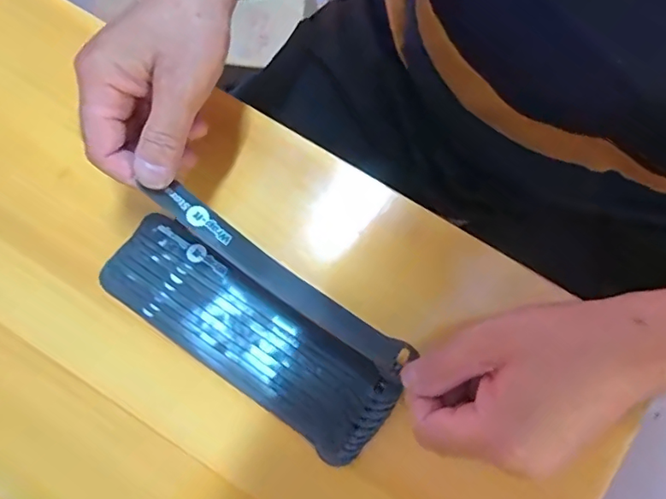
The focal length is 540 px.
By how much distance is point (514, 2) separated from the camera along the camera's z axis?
287mm

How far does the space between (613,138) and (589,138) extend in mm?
13

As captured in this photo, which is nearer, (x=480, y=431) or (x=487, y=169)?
(x=480, y=431)

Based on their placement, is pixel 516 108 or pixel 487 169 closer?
pixel 516 108

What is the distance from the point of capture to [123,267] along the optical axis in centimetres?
35.2

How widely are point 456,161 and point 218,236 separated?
0.196 meters

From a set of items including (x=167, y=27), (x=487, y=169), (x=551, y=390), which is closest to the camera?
(x=551, y=390)

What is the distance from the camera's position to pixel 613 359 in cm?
25.0

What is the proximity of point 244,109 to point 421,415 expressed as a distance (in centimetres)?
23.0

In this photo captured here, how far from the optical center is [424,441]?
11.49 inches

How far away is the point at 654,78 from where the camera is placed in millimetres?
272

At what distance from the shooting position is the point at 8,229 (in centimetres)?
42.0

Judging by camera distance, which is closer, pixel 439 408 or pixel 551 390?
pixel 551 390

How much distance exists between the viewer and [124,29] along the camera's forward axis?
11.17 inches

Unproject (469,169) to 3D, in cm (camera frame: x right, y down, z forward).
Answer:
(10.4, -6.1, 41.4)

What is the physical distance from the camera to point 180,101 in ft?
0.962

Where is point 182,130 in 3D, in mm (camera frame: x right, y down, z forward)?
(-85, -67, 303)

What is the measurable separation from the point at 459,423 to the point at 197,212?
0.619 ft

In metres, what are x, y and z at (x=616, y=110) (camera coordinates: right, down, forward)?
(0.156, -0.076, 0.298)

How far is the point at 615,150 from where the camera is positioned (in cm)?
32.4

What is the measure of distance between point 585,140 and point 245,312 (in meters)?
0.236

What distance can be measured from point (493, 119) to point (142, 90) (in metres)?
0.222

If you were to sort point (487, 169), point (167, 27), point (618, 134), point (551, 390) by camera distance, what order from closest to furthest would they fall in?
point (551, 390)
point (167, 27)
point (618, 134)
point (487, 169)
